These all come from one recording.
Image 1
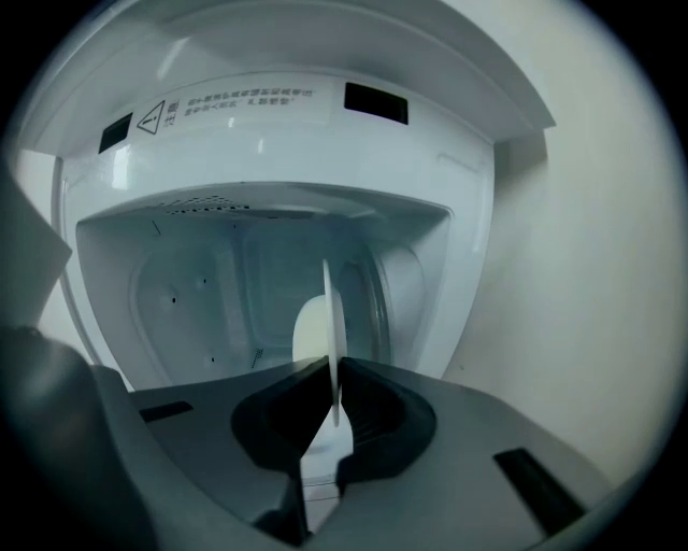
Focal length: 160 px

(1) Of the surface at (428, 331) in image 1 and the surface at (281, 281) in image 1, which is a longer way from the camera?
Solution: The surface at (281, 281) in image 1
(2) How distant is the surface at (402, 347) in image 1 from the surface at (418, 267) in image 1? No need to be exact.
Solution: Around 6 cm
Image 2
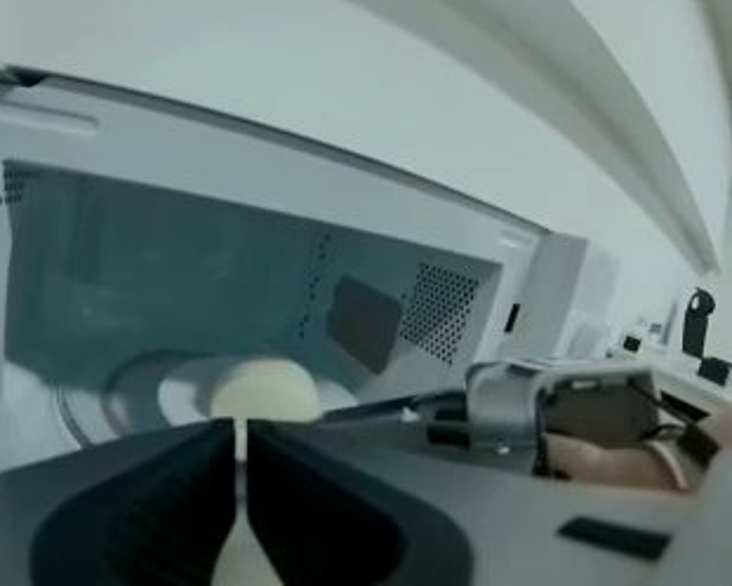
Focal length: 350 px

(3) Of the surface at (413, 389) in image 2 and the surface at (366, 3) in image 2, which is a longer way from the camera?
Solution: The surface at (366, 3) in image 2
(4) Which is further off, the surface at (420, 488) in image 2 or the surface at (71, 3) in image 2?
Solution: The surface at (71, 3) in image 2
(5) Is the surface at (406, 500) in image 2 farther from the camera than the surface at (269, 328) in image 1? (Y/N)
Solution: N
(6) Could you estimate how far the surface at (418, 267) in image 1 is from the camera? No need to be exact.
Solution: Around 9 cm
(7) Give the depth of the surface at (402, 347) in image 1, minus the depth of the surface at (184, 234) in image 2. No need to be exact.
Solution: -25 cm
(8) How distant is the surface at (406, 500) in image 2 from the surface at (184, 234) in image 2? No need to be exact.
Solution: Around 36 cm
